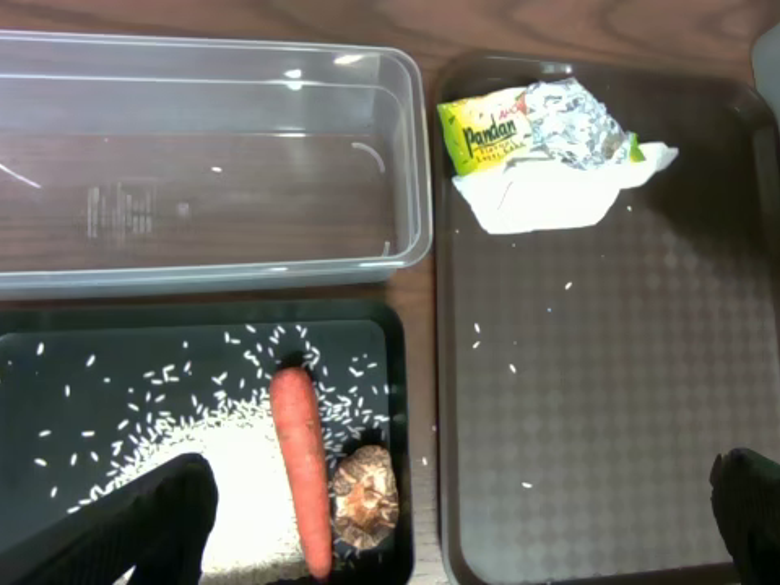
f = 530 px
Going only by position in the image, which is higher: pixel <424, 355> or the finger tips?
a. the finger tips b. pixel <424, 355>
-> b.
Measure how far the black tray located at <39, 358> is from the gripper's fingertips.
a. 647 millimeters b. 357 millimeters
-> b.
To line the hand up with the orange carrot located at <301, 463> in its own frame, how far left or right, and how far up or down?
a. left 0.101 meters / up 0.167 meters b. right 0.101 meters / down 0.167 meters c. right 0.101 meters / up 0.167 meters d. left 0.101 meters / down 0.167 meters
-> d.
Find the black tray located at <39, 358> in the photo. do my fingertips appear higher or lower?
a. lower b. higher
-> a.
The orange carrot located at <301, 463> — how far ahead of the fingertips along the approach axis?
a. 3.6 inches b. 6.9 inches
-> b.
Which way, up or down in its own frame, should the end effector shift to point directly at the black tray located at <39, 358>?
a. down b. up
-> a.
